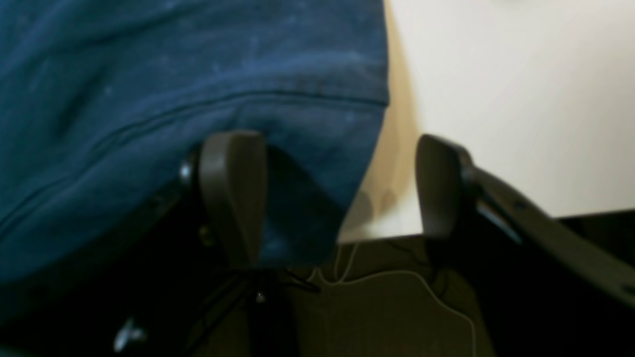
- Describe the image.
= Two dark gripper fingers are open around the corner of a dark blue cloth lying on a pale surface, with thin cables visible in the dark area below.
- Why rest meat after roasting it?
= Resting lets the juices settle back through the meat, so less runs out when it is cut.
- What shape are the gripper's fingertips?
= Blunt with rounded ends.
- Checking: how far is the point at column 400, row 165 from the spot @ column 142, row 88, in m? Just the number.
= 0.112
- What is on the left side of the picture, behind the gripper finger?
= It is a piece of dark blue fabric.
